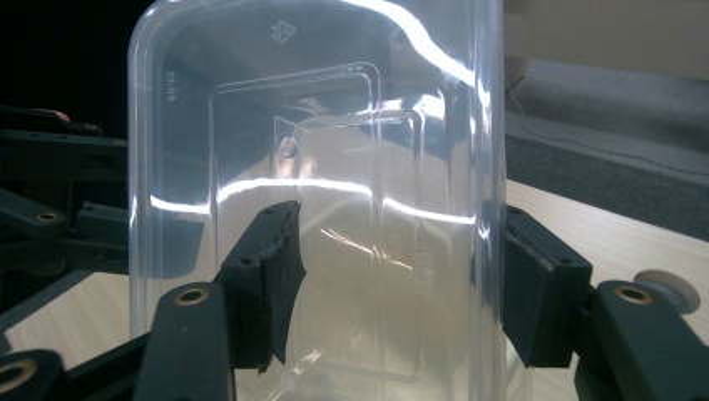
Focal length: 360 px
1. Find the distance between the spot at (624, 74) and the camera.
approx. 78.3 inches
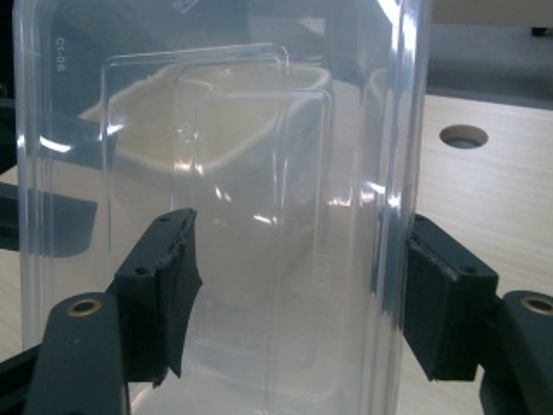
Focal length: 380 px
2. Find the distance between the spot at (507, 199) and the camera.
approx. 14.4 inches
